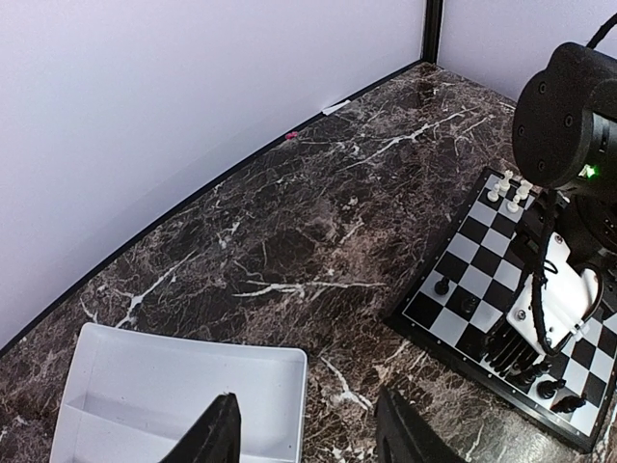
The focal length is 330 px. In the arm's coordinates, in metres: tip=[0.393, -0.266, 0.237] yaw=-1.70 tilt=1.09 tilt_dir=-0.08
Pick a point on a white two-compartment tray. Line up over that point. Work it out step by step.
White two-compartment tray: pixel (138, 388)
Where the gripper would land: (328, 439)
Offset right in the picture ≈ -0.205 m
Offset up in the picture ≈ 0.043 m
Picture right, in the arm's axes = (cos(yaw), sin(yaw)) = (cos(-1.70), sin(-1.70)) = (-0.129, -0.992)
Picture up, in the arm's axes = (-sin(yaw), cos(yaw)) = (0.992, -0.129)
Move = offset right × picture right + offset up × picture up = -0.205 × (-0.129, -0.992) + 0.043 × (0.992, -0.129) = (0.069, 0.198) m
Target = tip + move = (0.393, -0.266) + (0.069, 0.198) = (0.462, -0.068) m
Length of the move = √(0.069² + 0.198²) = 0.210 m
Lined up before moving (within 0.02 m)? 0.210 ≥ 0.02, so no
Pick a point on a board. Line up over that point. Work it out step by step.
Board: pixel (474, 256)
Where the gripper would land: (328, 439)
Offset right in the picture ≈ 0.177 m
Offset up in the picture ≈ 0.175 m
Picture right, in the arm's axes = (cos(yaw), sin(yaw)) = (cos(-1.70), sin(-1.70)) = (-0.129, -0.992)
Picture up, in the arm's axes = (-sin(yaw), cos(yaw)) = (0.992, -0.129)
Move = offset right × picture right + offset up × picture up = 0.177 × (-0.129, -0.992) + 0.175 × (0.992, -0.129) = (0.151, -0.198) m
Target = tip + move = (0.393, -0.266) + (0.151, -0.198) = (0.544, -0.464) m
Length of the move = √(0.151² + (-0.198)²) = 0.249 m
Lined up before moving (within 0.02 m)? 0.249 ≥ 0.02, so no
